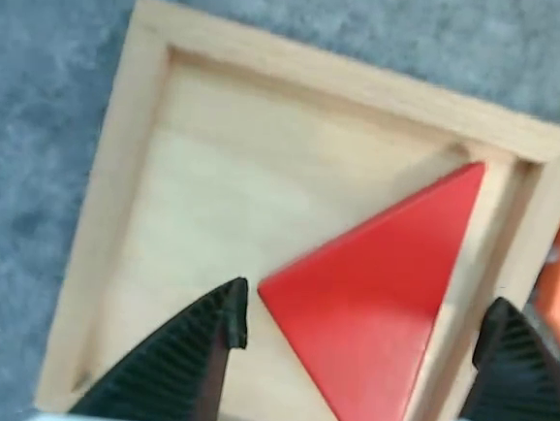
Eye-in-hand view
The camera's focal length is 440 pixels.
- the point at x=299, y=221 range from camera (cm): 12.1
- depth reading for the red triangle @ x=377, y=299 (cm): 11.6
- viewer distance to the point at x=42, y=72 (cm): 12.1
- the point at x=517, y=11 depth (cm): 11.4
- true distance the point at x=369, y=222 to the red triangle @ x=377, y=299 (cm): 2.0
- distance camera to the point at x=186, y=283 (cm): 12.6
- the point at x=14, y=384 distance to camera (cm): 13.5
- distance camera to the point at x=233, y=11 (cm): 11.7
